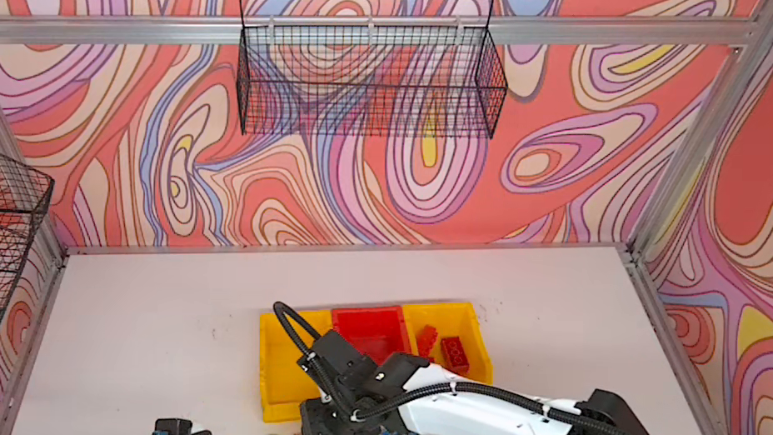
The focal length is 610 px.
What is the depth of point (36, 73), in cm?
99.3
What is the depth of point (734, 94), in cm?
100.2
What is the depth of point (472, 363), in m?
1.011
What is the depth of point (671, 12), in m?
0.936
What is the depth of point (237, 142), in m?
1.115
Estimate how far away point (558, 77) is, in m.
1.020
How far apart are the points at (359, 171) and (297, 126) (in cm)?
15.1
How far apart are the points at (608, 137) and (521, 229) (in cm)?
24.4
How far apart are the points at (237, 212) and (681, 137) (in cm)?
83.4
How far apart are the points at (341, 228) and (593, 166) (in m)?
0.496
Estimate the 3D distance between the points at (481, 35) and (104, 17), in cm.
57.2
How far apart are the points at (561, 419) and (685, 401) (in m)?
0.640
